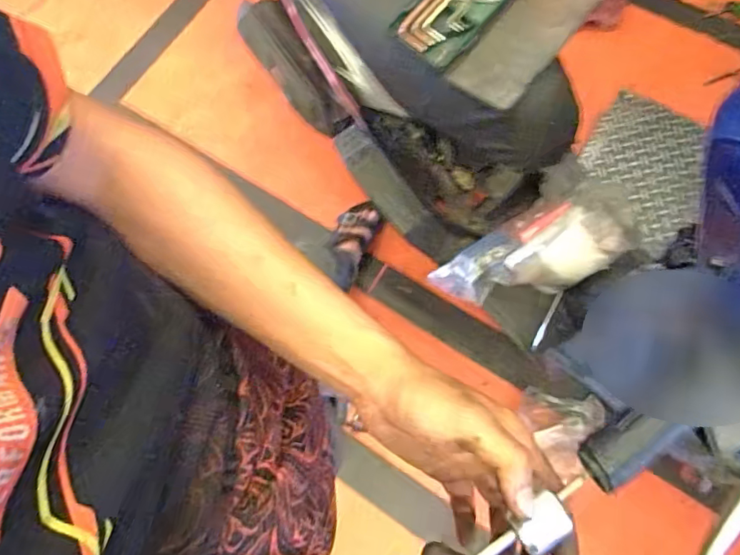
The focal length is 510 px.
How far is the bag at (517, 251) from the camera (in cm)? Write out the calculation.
Edge pixels: (452, 296), (627, 209)
Real size ≈ 37.2 cm
Size in pixels = √((627 − 452)² + (296 − 209)²) = 195 px
Distance = focal length × real size ÷ size in pixels = 510 × 37.2 ÷ 195 = 97.3 cm
